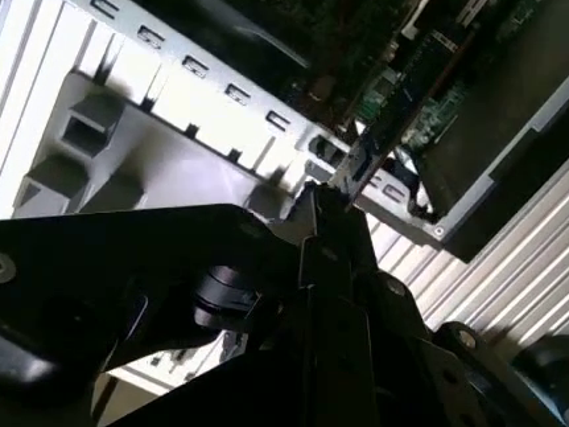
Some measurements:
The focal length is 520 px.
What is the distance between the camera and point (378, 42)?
about 13.4 inches
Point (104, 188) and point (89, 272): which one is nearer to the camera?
point (89, 272)
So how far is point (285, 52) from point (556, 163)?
about 5.6 inches
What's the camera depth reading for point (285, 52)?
about 9.9 inches
